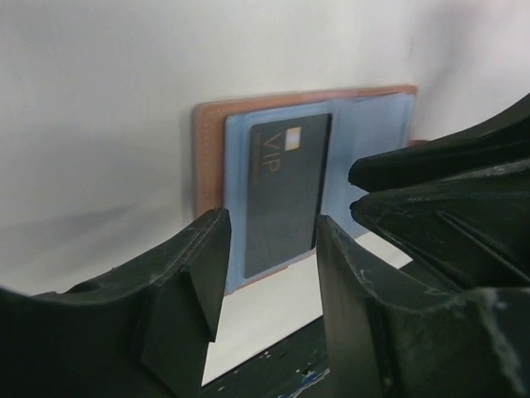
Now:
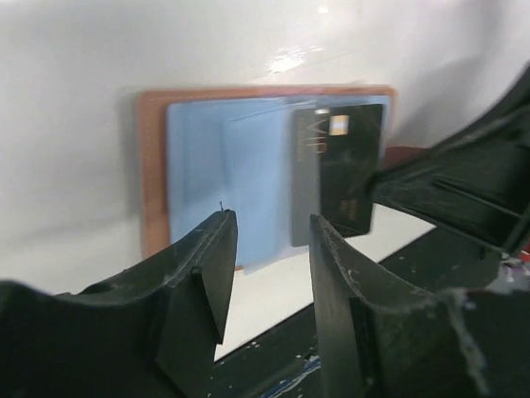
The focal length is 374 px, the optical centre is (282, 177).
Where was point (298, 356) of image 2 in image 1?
[297, 371]
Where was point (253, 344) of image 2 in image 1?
[265, 354]
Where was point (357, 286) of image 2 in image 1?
on the gripper
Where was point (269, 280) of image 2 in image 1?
[293, 289]
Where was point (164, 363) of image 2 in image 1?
on the gripper
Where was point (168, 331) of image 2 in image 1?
on the gripper
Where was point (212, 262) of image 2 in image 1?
on the gripper
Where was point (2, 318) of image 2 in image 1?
on the gripper
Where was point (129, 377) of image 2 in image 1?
on the gripper
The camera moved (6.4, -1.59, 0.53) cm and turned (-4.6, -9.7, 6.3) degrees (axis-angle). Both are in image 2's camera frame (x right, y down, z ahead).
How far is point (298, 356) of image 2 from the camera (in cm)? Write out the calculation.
Match in image 1: (297, 371)
Lens distortion: small
Corrected for the turn = (297, 371) rotated by (4.6, 9.7, -6.3) degrees = (379, 333)
Shift in x = 379 − 298 = 81 px
Pixels from centre = 379 − 282 = 97 px
Depth = (focal length × move right − pixels from centre × move ahead) / shift = (374 × 6.4 − 97 × 0.53) / 81 = (2393.6 − 51.41) / 81 = 2342.19 / 81 = 28.9 cm
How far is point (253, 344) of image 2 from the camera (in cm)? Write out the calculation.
Match in image 1: (265, 354)
Lens distortion: small
Corrected for the turn = (265, 354) rotated by (4.6, 9.7, -6.3) degrees = (346, 318)
Shift in x = 346 − 253 = 93 px
Pixels from centre = 346 − 282 = 64 px
Depth = (focal length × move right − pixels from centre × move ahead) / shift = (374 × 6.4 − 64 × 0.53) / 93 = (2393.6 − 33.92) / 93 = 2359.68 / 93 = 25.4 cm
